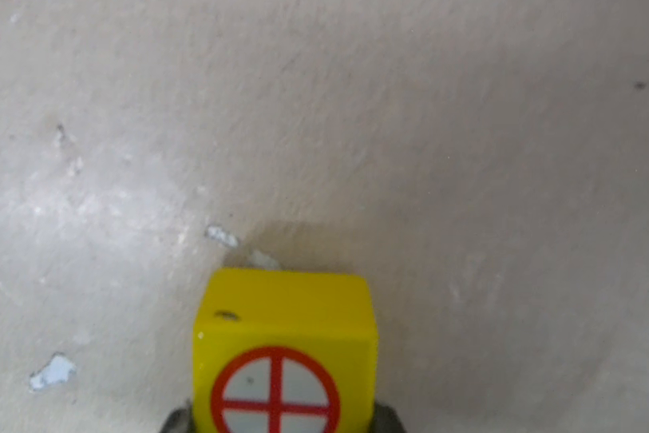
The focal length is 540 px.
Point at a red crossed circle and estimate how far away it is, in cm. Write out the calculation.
Position in the image: (275, 404)
Edge pixels: (211, 405), (339, 405)
Apparent size = 339 - 211 = 128 px
Real size ≈ 2.0 cm
Depth = focal length * real size / apparent size = 540 * 2.0 / 128 = 8.4 cm
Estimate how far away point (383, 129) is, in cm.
9.7
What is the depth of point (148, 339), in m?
0.110
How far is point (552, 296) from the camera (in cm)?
10.1
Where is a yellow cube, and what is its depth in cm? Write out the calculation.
Position in the image: (286, 335)
Edge pixels: (193, 373), (374, 384)
Apparent size = sqrt((374 - 193)^2 + (384 - 373)^2) = 181 px
Real size ≈ 2.9 cm
Depth = focal length * real size / apparent size = 540 * 2.9 / 181 = 8.7 cm
